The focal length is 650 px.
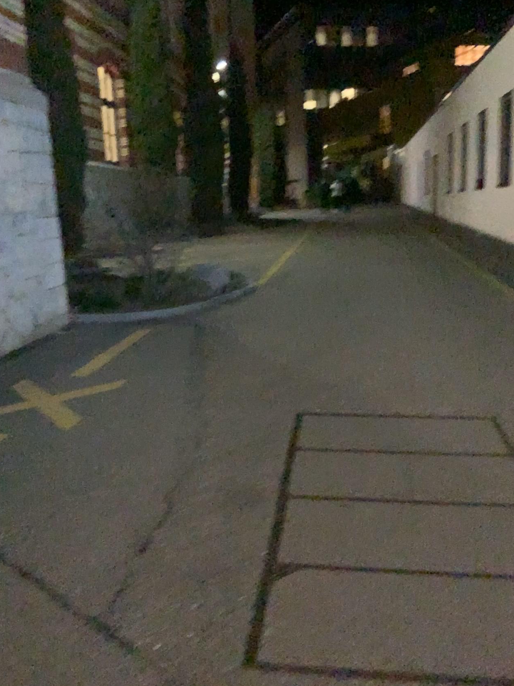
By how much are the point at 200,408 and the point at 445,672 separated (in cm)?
250

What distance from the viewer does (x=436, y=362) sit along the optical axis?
4.86 meters

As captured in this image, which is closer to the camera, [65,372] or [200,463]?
[200,463]

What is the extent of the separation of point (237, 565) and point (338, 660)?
61 cm

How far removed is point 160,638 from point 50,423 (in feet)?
7.16

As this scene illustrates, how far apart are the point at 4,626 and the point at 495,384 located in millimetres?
3362

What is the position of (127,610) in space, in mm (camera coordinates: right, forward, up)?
(-440, 2224, -908)

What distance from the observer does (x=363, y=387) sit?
4.42 meters

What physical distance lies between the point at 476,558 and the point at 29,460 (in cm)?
227

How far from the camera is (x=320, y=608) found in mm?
2223

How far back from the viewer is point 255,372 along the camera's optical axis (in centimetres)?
486

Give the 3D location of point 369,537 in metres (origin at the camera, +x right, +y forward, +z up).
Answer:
(0.46, 2.66, -0.79)

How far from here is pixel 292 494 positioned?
3.02 metres

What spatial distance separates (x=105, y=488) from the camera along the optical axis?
3125 millimetres

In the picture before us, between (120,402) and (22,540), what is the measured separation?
1711mm

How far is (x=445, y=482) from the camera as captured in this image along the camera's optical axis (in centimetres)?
307

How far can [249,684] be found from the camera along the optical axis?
188cm

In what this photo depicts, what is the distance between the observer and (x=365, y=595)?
7.51ft

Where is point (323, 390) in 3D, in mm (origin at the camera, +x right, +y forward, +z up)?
(446, 4401, -319)
